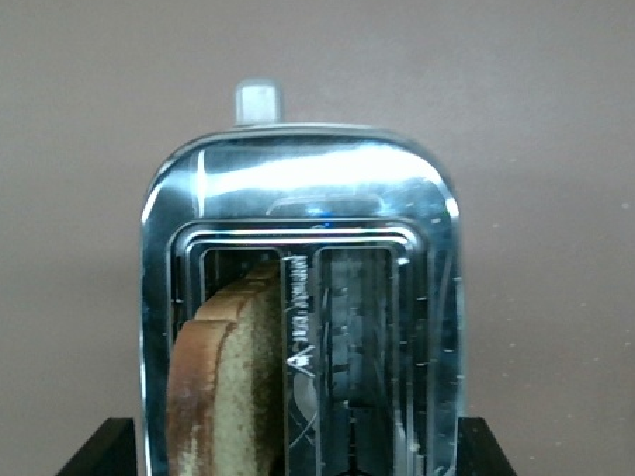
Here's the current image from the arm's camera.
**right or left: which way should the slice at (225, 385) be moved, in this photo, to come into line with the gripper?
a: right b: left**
a: right

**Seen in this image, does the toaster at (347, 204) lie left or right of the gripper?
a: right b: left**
a: right

